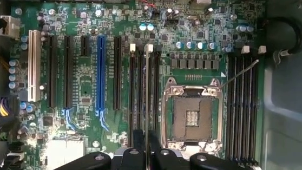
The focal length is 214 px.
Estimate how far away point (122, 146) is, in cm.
27.0
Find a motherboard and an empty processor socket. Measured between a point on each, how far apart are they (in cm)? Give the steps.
Motherboard: pixel (81, 96), depth ≈ 26.9 cm
Empty processor socket: pixel (192, 115), depth ≈ 26.8 cm
Gap across the image ≈ 14.2 cm
Depth gap = 26.9 - 26.8 = 0.1 cm
Straight-line distance = √(gap across the image² + depth gap²) = √(14.2² + 0.1²) = 14.2 cm
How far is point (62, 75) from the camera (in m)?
0.267
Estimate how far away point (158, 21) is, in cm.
26.7
